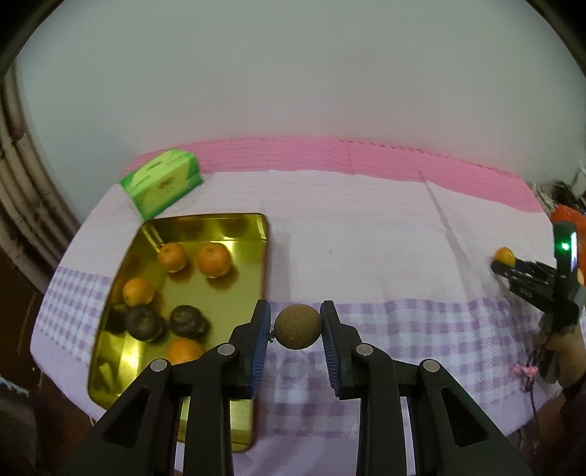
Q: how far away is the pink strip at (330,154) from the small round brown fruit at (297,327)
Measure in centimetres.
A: 39.9 cm
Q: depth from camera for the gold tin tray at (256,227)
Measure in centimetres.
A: 26.4 cm
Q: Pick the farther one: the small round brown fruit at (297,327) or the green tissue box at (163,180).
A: the green tissue box
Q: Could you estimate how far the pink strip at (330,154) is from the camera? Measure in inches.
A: 16.7 in
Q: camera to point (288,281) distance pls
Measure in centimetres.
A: 24.8 cm
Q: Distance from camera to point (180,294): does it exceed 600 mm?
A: no
